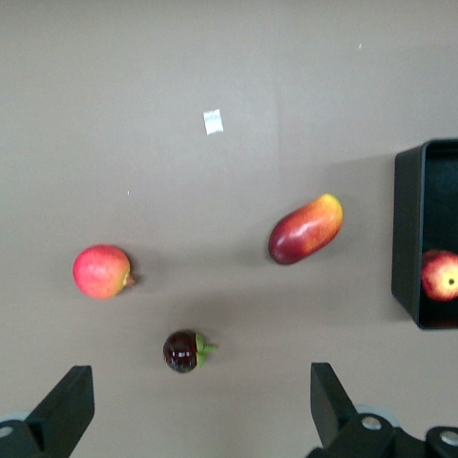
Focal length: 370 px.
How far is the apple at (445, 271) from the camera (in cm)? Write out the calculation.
Actual size ≈ 7.0 cm
Endpoints: (445, 250), (445, 301)
Size in the image = 301 - 250 = 51 px
Depth = focal length * actual size / size in the image = 370 * 7.0 / 51 = 50.8 cm
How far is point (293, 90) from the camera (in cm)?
52.2
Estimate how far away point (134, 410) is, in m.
0.613
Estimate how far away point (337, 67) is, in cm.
51.6
